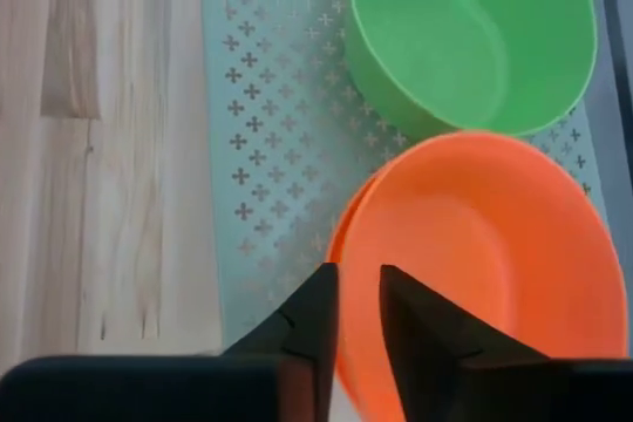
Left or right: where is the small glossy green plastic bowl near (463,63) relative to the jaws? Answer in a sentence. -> The side of the gripper that the small glossy green plastic bowl near (463,63) is on is the right.
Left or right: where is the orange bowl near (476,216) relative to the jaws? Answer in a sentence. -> The side of the gripper that the orange bowl near (476,216) is on is the right.
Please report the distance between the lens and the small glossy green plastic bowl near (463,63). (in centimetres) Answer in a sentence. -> The depth of the small glossy green plastic bowl near (463,63) is 19.6 cm.
